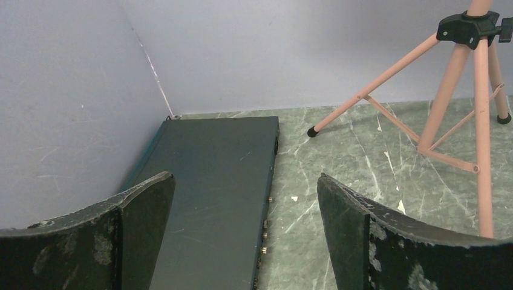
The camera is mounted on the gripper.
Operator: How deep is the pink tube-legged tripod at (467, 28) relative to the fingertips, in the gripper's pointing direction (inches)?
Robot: ~8.6 inches
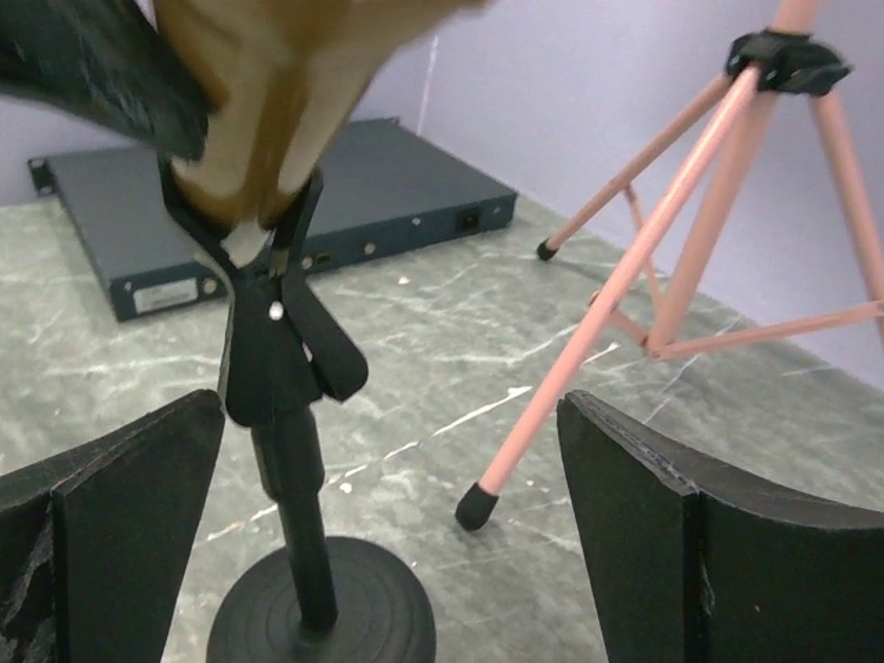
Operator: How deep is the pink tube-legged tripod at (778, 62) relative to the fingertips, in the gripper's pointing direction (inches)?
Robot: ~9.4 inches
